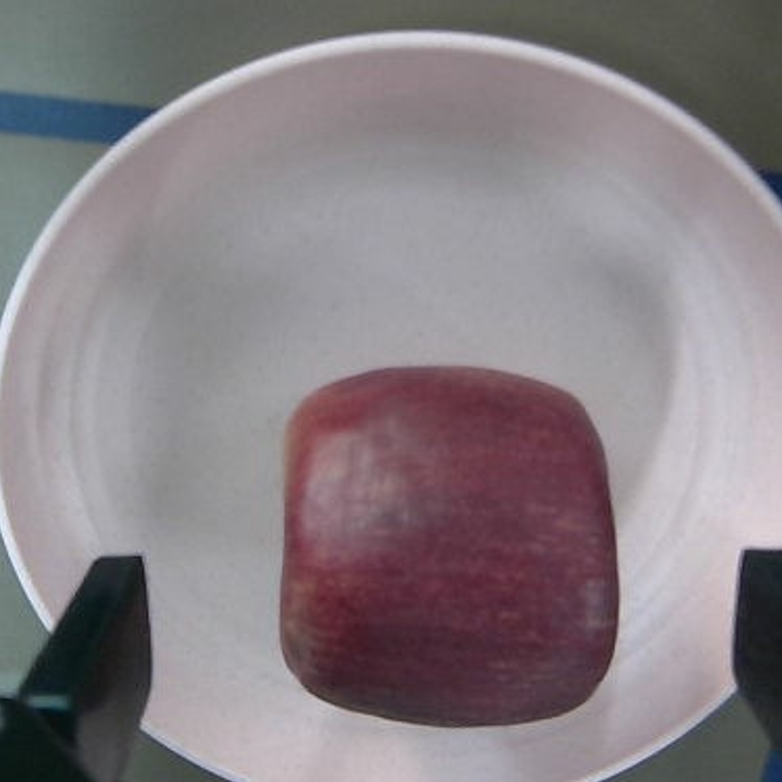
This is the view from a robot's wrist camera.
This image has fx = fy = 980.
- required vertical fingertip shift to the plate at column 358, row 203, wrist frame: Up: 0.056 metres
- forward gap from the gripper tips along the gripper's axis to the dark red apple: 0.014 metres
- forward gap from the gripper tips along the gripper's axis to the plate: 0.079 metres
- the plate left-right relation to gripper: Left
